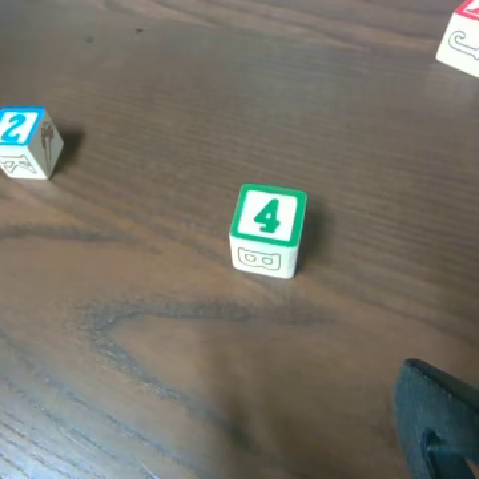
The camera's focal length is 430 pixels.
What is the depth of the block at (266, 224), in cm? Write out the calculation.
Physical size ≈ 4.1 cm
Opposite edges: (258, 273), (273, 186)
Apparent size = √((273 - 258)² + (273 - 186)²) = 88 px
Depth = focal length × physical size / apparent size = 430 × 4.1 / 88 = 20.0 cm
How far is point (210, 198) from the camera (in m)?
0.23
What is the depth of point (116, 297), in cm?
21.4
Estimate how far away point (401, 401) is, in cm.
9.1
